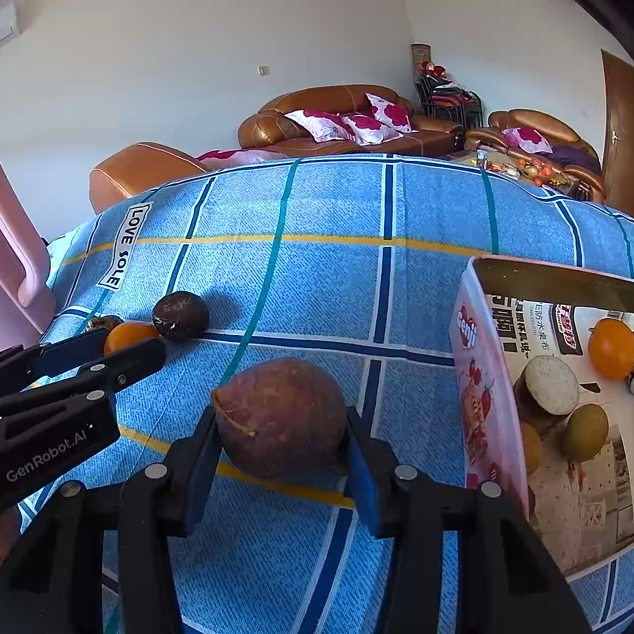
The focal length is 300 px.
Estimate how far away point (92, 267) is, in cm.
27.0
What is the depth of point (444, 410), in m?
0.12
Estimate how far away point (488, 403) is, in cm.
9.1
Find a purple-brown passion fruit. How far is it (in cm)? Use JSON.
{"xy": [282, 415], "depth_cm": 9.1}
